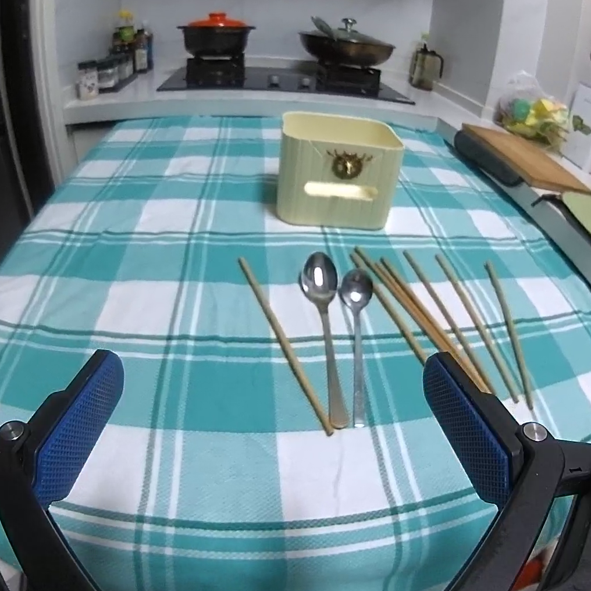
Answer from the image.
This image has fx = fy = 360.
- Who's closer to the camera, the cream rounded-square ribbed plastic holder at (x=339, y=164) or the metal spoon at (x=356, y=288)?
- The metal spoon
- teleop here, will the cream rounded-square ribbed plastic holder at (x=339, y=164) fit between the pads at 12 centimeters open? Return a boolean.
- False
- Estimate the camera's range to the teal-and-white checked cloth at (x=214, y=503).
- Approx. 7.9 inches
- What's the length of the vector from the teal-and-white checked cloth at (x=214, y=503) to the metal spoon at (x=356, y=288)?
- Approx. 9.9 inches
